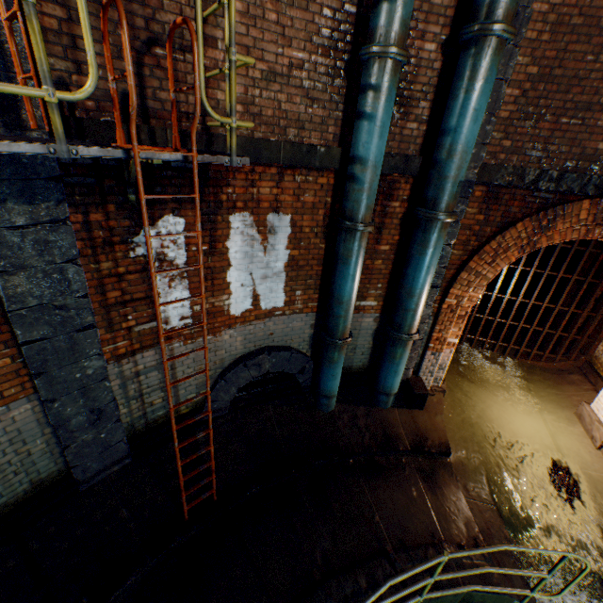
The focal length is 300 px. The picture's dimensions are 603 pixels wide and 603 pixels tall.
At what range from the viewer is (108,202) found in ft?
10.6

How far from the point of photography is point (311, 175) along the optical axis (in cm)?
438

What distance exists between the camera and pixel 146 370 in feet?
14.3

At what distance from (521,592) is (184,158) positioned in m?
6.19

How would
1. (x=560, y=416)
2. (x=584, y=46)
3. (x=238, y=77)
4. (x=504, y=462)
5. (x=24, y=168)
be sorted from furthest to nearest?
(x=560, y=416)
(x=504, y=462)
(x=584, y=46)
(x=238, y=77)
(x=24, y=168)

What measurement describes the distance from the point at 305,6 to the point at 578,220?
5.04m

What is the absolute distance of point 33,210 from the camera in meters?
2.69

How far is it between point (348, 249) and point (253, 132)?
2005mm

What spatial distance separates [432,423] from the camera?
612 cm

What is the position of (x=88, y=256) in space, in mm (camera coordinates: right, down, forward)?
(-2336, -490, 3301)

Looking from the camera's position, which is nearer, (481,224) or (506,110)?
(506,110)

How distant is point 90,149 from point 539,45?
18.5 feet

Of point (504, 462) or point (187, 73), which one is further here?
point (504, 462)

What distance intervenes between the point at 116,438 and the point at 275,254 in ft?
11.4

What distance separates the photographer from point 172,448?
4.85m

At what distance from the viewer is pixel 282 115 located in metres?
3.88

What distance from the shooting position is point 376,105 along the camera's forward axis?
3.68 metres

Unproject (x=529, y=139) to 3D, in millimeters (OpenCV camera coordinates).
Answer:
(3455, -2454, 4578)

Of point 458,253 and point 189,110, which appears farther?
point 458,253

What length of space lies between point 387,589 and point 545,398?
6296 millimetres

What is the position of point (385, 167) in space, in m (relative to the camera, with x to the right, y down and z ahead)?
(1.27, -2.02, 4.53)

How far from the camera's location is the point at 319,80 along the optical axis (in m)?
3.86

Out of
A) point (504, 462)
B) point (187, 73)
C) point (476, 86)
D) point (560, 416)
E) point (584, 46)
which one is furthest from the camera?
point (560, 416)
